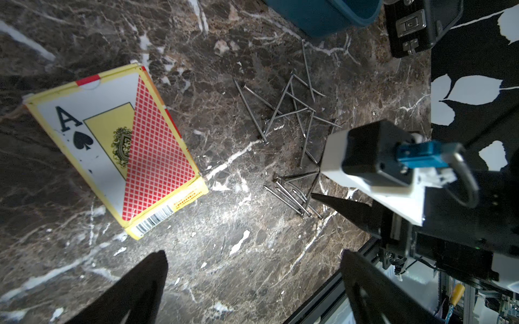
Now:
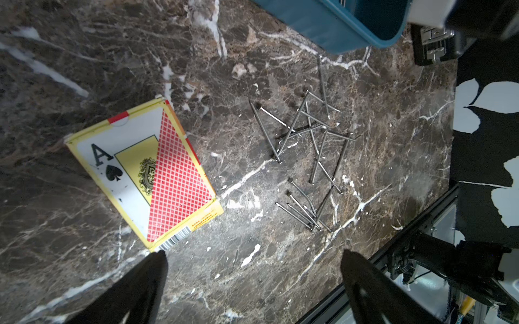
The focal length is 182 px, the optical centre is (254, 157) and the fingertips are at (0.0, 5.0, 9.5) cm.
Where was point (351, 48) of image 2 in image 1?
[331, 30]
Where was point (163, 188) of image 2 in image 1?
[141, 161]
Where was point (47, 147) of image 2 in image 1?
[5, 113]
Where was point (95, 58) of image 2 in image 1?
[63, 20]
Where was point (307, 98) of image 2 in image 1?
[292, 81]
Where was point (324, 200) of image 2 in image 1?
[313, 186]
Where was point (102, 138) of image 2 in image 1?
[69, 101]
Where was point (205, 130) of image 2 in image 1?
[187, 105]
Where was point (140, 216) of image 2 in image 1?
[114, 191]
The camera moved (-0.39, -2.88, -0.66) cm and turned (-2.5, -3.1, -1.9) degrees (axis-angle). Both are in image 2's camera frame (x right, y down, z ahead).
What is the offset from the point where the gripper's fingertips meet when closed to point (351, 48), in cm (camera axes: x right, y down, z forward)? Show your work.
Same point in image 1: (331, 30)
Lens distortion: small
With the camera's turn undone = (331, 30) rotated by (2.5, 3.1, 1.9) degrees = (350, 17)
Disparity in y = 17 - 48 = -31 px
Pixels from centre = 17 - 157 = -140 px
Depth = (focal length * move down - pixels from centre * move ahead) / disparity = (182 * (-2.88) - (-140) * (-0.66)) / (-31) = (-524.16 - 92.4) / (-31) = -616.56 / (-31) = 19.9 cm
Right of the camera ~ 10.6 cm
Down from the camera ~ -11.2 cm
Offset = (right, down, depth) - fingertips = (10.6, -11.2, 19.9) - (0.0, 5.0, 9.5) = (10.6, -16.2, 10.4) cm
Would closing now pinch that exact spot? no
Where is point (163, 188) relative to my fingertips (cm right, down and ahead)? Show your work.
Same point in image 1: (141, 161)
Lens distortion: small
With the camera's turn undone = (141, 161) rotated by (2.5, 3.1, 1.9) degrees = (154, 150)
Disparity in y = 150 - 188 = -38 px
Pixels from centre = 150 - 157 = -7 px
Depth = (focal length * move down - pixels from centre * move ahead) / disparity = (182 * (-2.88) - (-7) * (-0.66)) / (-38) = (-524.16 - 4.62) / (-38) = -528.78 / (-38) = 13.9 cm
Right of the camera ~ -6.9 cm
Down from the camera ~ 2.2 cm
Offset = (right, down, depth) - fingertips = (-6.9, 2.2, 13.9) - (0.0, 5.0, 9.5) = (-6.9, -2.8, 4.4) cm
Would closing now pinch that exact spot? no
